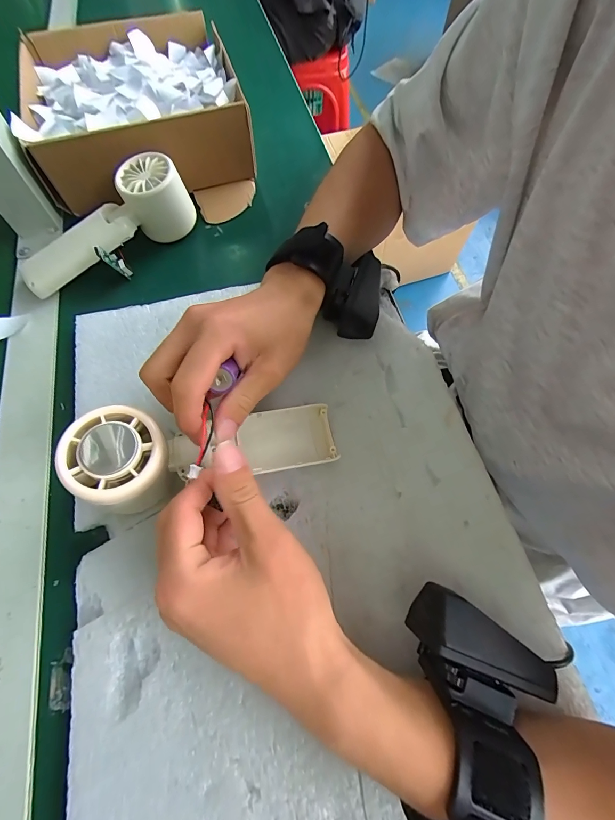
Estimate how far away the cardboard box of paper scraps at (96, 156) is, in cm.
38.3
